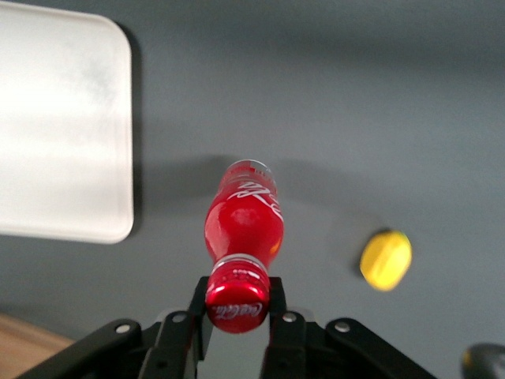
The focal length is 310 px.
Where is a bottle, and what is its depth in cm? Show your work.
Location: (245, 223)
Edge pixels: (207, 246), (279, 246)
Size in the image = 279 - 207 = 72 px
Real size ≈ 4.2 cm
Distance from the camera = focal length * real size / size in the image = 310 * 4.2 / 72 = 18.1 cm
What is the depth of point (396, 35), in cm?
33.5
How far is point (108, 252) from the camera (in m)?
0.414
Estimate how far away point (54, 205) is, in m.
0.386
